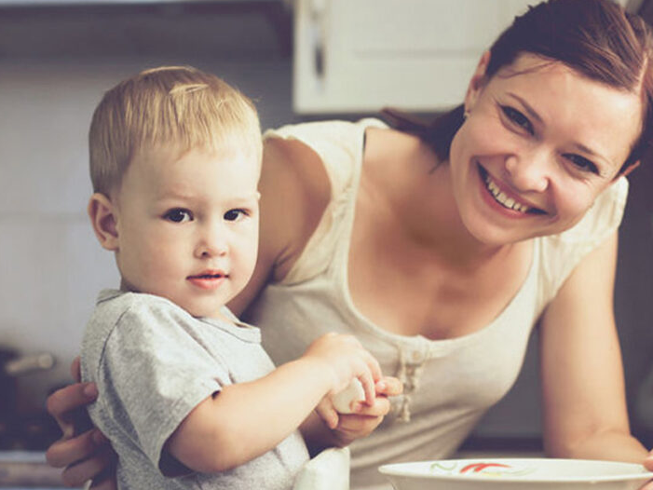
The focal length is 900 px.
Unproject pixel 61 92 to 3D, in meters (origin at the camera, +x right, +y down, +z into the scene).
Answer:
(-0.65, -0.37, 2.20)

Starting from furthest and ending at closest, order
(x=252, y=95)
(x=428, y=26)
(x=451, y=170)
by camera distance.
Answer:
(x=252, y=95)
(x=428, y=26)
(x=451, y=170)

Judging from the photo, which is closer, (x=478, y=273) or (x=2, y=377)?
(x=478, y=273)

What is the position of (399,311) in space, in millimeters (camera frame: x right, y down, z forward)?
(91, 83, 1122)

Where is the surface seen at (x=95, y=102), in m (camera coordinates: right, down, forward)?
(-0.56, -0.35, 2.19)

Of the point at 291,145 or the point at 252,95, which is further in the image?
the point at 252,95

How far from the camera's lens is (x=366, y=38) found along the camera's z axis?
1768mm

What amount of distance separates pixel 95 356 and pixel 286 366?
0.49 ft

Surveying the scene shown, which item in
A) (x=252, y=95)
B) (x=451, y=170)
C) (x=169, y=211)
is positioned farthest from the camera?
(x=252, y=95)

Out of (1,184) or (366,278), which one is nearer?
(366,278)

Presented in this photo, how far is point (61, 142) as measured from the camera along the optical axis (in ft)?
7.17

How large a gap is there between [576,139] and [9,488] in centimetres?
117

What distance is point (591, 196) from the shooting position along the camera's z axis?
92cm

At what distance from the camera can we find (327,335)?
0.80 metres

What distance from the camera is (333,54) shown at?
177cm

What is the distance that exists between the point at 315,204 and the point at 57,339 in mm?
1254

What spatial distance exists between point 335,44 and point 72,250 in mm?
851

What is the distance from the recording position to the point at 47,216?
2178mm

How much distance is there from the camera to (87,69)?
2.19 metres

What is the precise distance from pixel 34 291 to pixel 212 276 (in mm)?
1544

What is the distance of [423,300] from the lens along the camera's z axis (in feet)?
3.74

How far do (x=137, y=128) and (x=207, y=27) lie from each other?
51.0 inches

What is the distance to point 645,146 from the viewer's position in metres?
0.97
